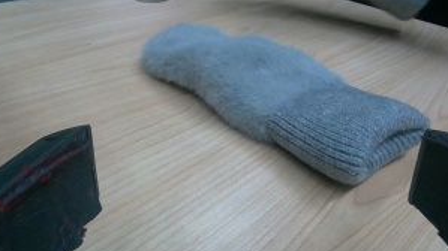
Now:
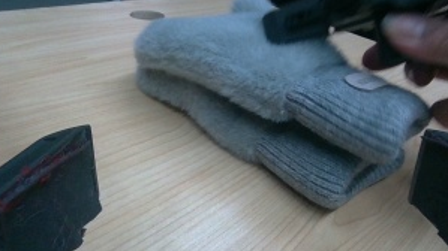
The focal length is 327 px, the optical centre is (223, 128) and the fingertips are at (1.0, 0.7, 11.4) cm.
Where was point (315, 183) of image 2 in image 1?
[333, 156]
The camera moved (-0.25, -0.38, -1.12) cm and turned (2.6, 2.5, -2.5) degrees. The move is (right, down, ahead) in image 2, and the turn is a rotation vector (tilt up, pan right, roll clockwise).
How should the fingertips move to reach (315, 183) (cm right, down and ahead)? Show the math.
Match in image 1: (333, 156)
Lens distortion: small
Corrected for the turn = (333, 156) rotated by (-2.6, -2.5, 2.5) degrees = (316, 175)
Disparity in y = 175 - 183 = -8 px, too small to triangulate
Depth: about 18.2 cm
Right of the camera = (x - centre x) * depth / focal length = (315 - 223) * 18.2 / 327 = 5.1 cm
Down from the camera = (y - centre y) * depth / focal length = (183 - 128) * 18.2 / 327 = 3.1 cm
Offset = (right, down, depth) - fingertips = (5.1, 3.1, 18.2) - (1.0, 0.7, 11.4) = (4.1, 2.4, 6.8) cm
If I closed now, would that point be between the fingertips? no
